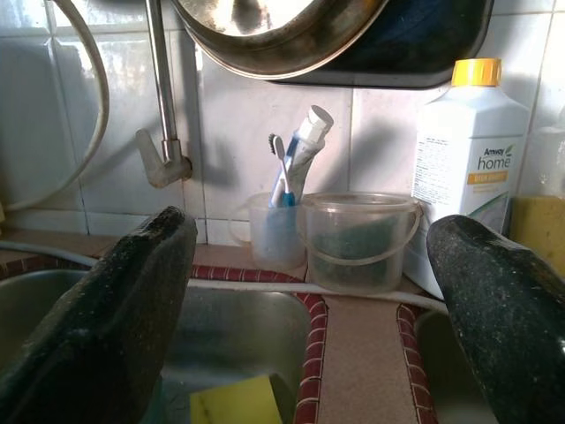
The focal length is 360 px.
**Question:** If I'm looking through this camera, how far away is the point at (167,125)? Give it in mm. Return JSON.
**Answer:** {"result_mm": 426}

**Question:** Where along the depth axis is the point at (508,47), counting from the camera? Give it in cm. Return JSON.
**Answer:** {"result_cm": 37.0}

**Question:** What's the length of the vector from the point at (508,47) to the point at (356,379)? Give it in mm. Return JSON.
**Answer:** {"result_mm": 363}

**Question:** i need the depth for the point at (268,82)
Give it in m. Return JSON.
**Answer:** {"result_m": 0.422}

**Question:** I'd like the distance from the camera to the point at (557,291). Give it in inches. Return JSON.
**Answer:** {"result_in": 2.4}

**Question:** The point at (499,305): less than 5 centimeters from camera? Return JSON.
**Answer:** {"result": false}

